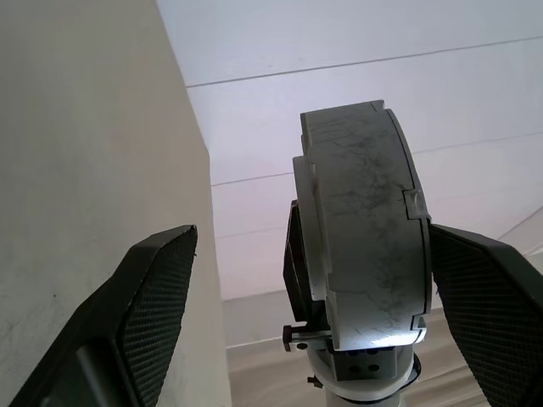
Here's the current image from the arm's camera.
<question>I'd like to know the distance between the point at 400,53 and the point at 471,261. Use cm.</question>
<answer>64.6 centimetres or so.</answer>
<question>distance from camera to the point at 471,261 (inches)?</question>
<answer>Looks like 3.1 inches.</answer>
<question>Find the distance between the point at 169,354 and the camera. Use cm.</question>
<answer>It's about 8.1 centimetres away.</answer>
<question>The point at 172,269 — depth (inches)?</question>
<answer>I'd estimate 3.3 inches.</answer>
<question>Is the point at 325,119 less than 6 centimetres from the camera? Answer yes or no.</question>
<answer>No.</answer>
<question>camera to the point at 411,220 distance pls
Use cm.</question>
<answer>9.6 centimetres.</answer>
